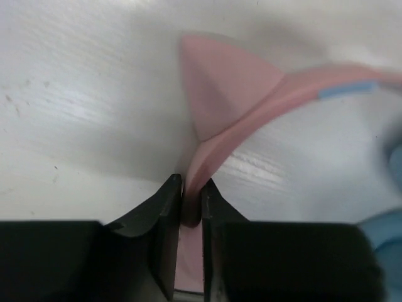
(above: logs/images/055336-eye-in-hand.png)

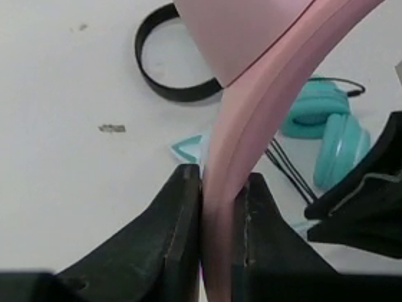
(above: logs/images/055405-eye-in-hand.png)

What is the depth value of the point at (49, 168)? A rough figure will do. approximately 649 millimetres
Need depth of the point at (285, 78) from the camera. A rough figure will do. approximately 111 millimetres
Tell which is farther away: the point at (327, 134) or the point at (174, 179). the point at (327, 134)
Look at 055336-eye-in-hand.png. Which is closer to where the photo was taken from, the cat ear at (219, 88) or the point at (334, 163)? the cat ear at (219, 88)
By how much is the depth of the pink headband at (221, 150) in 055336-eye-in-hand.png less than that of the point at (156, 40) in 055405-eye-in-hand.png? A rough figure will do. 632 millimetres
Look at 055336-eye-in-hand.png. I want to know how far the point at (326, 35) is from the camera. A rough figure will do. approximately 120 millimetres
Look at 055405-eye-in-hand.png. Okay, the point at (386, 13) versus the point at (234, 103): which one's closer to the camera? the point at (234, 103)
